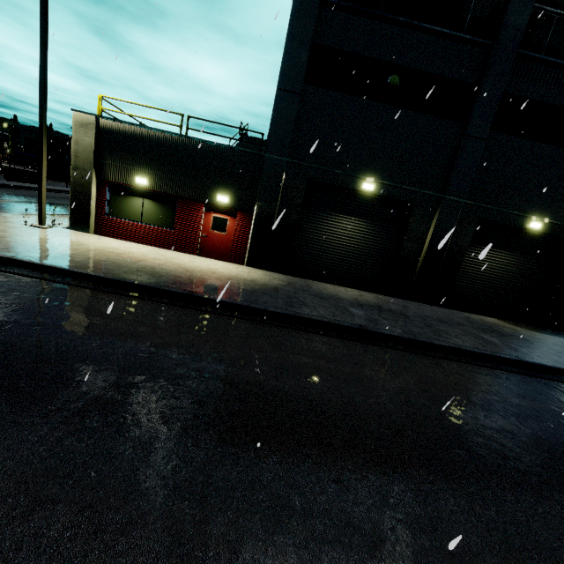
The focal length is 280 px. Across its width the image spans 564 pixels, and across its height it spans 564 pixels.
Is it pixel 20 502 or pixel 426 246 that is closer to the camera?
pixel 20 502

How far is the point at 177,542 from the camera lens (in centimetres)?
252

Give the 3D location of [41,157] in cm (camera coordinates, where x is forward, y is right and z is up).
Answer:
(1119, -953, 495)

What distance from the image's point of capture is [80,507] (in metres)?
2.62

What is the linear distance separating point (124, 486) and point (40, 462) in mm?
926

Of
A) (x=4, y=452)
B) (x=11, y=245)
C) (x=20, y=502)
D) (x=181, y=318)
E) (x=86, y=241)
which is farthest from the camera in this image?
(x=86, y=241)

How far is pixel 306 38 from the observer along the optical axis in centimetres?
1095

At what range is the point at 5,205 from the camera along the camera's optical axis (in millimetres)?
16344

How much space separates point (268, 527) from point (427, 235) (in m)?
13.1

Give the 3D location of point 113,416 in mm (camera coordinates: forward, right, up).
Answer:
(3691, -2209, -1759)

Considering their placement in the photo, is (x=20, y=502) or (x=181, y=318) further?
(x=181, y=318)

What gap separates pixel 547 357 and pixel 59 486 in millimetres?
12926

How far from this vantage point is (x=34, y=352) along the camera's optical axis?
4.56 meters

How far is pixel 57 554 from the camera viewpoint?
227 cm

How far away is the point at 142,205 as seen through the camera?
12711 mm

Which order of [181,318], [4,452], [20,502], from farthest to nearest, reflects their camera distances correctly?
[181,318], [4,452], [20,502]

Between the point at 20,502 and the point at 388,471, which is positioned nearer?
the point at 20,502

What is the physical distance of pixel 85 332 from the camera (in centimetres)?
544

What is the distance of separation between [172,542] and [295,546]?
114 centimetres

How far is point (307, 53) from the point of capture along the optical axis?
11.1 metres

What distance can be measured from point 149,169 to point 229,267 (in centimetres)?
551

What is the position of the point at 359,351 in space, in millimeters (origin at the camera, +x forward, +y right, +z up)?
(7320, 2002, -1796)

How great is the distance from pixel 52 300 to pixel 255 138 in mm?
18951
